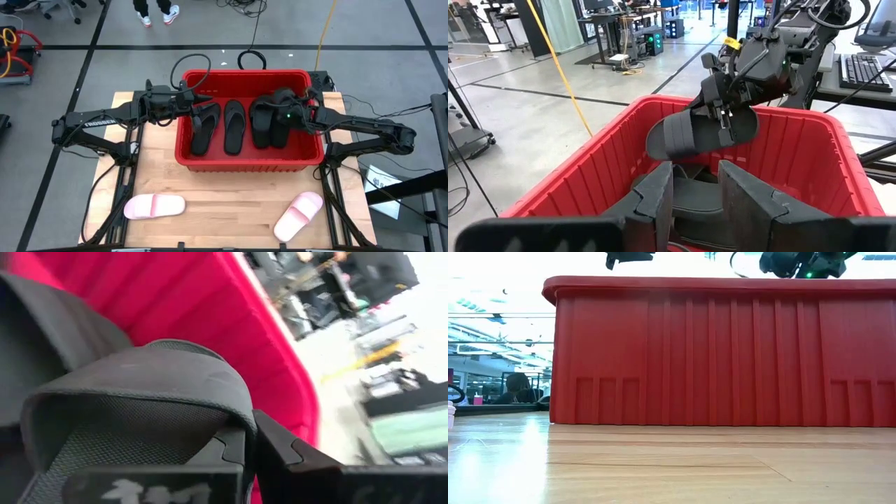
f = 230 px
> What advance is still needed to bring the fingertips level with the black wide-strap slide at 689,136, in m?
0.312
